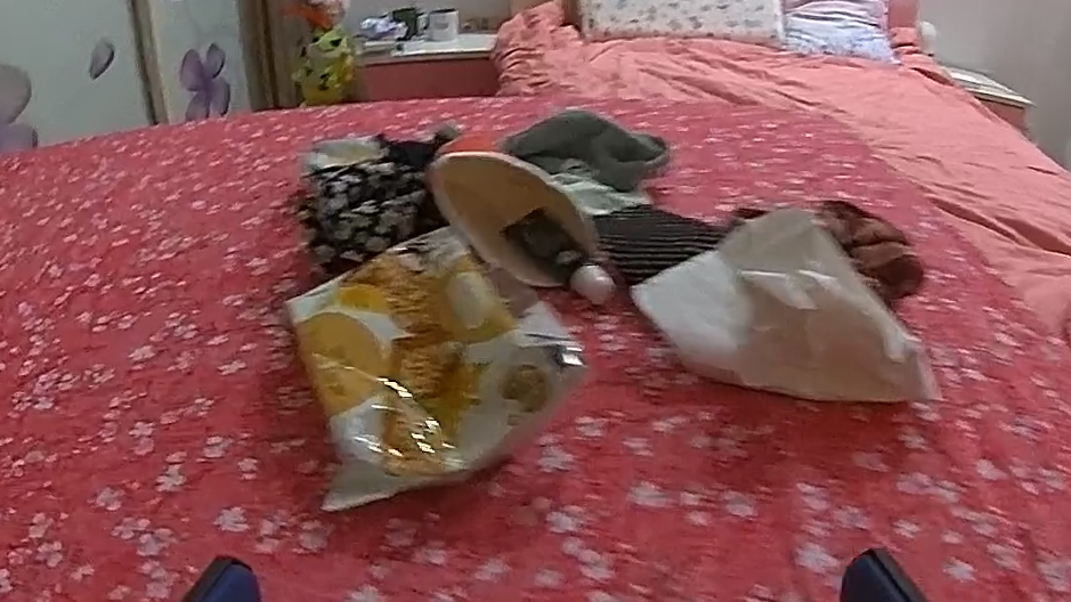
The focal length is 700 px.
Width-wise, the snack bag comes in at 8.4 centimetres.
